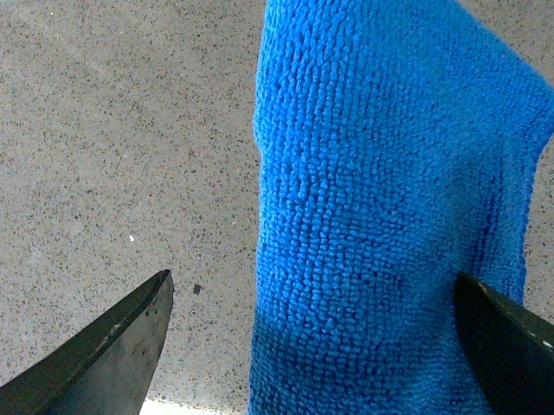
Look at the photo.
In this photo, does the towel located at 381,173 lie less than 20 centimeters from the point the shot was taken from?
Yes
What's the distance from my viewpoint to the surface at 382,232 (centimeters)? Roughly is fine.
Approx. 8 centimeters
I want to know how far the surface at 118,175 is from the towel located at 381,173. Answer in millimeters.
Approx. 245 millimeters
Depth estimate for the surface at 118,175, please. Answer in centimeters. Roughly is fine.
Approx. 27 centimeters
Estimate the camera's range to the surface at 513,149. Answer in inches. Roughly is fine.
Approx. 5 inches
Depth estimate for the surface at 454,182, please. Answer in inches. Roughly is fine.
Approx. 4 inches
